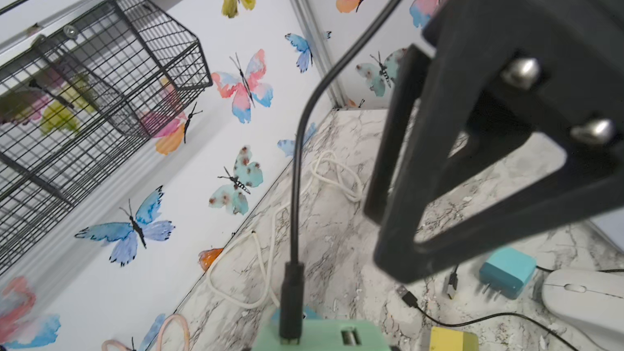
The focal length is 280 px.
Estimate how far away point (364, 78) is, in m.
0.721
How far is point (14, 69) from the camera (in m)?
0.321
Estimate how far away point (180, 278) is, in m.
0.548
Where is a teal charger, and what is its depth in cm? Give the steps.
Location: (506, 272)
Endpoints: (496, 289), (518, 251)
Apparent size = sqrt((518 - 496)^2 + (289 - 251)^2) = 44 px
Actual size: about 4.8 cm
Distance = focal length * actual size / apparent size = 280 * 4.8 / 44 = 30.5 cm
